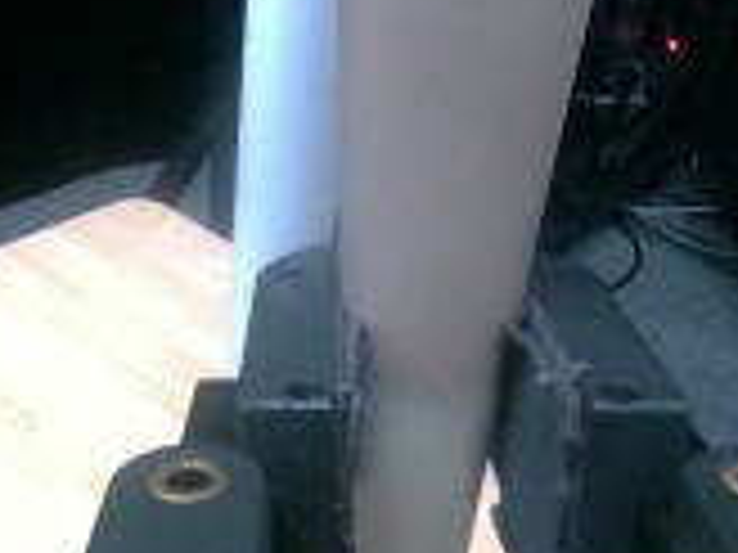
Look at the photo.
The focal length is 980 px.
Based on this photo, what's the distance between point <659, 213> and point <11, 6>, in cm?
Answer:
127.4
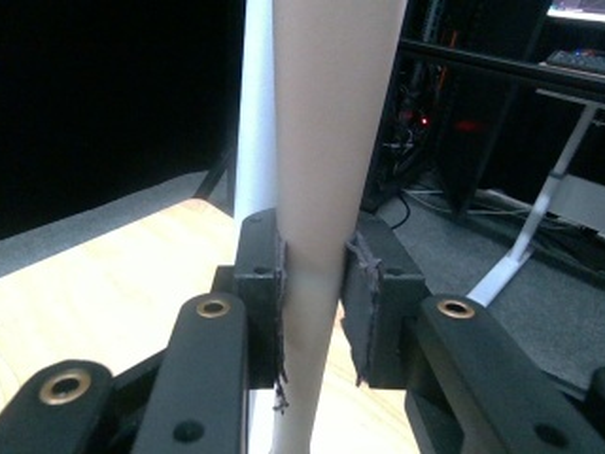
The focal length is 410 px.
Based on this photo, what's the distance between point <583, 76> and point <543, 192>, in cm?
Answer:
70.1
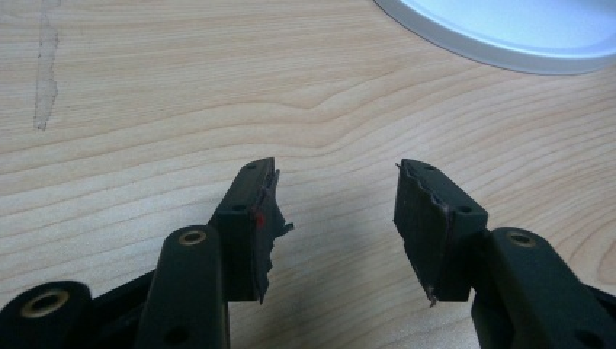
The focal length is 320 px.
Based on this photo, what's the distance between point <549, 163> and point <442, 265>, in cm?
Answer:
12.2
